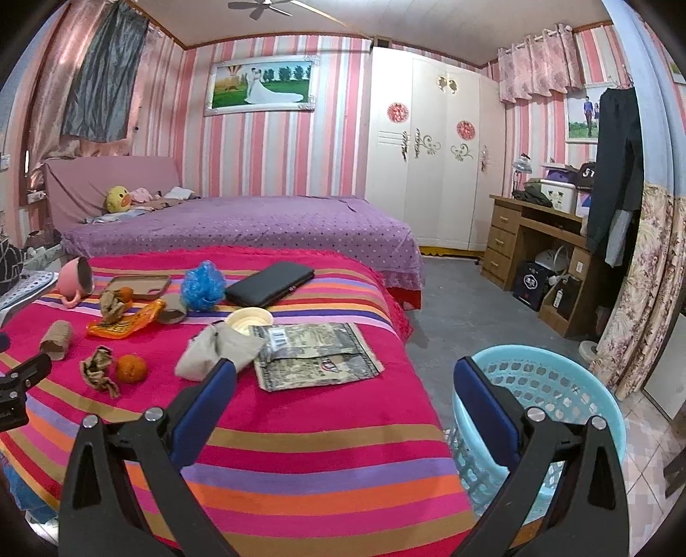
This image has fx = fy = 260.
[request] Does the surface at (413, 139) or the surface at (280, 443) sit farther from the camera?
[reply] The surface at (413, 139)
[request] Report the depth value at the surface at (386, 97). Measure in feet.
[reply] 7 feet
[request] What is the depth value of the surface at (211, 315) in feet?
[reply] 1 foot
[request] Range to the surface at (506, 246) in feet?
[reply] 6 feet
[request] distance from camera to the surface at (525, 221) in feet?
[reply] 5 feet
